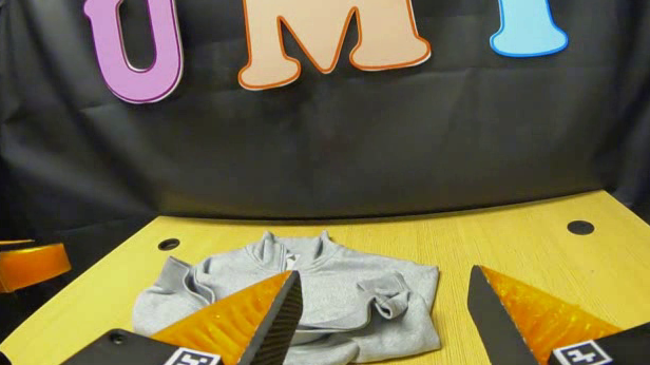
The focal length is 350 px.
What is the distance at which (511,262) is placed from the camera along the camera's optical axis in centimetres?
47.6

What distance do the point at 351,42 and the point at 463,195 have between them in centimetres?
40.0

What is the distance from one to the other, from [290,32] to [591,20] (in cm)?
62.7

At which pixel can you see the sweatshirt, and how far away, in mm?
[339, 300], 457 mm

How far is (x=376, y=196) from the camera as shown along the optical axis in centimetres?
66.2

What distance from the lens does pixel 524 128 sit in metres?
0.562

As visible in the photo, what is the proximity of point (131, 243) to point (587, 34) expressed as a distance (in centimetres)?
111.2

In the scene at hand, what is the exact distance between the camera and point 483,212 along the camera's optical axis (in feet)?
2.080

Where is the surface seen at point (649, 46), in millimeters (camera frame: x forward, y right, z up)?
(446, 740, 329)

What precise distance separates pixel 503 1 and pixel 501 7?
1.7cm

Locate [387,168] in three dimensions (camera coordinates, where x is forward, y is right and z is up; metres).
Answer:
(0.635, 0.119, 0.030)

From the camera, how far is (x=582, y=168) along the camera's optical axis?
57.7 cm

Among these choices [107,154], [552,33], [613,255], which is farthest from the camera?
[107,154]

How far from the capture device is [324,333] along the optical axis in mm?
378

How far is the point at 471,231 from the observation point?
58.4 centimetres

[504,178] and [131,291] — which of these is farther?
[504,178]

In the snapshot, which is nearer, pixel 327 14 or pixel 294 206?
pixel 327 14

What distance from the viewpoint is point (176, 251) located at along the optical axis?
0.635m
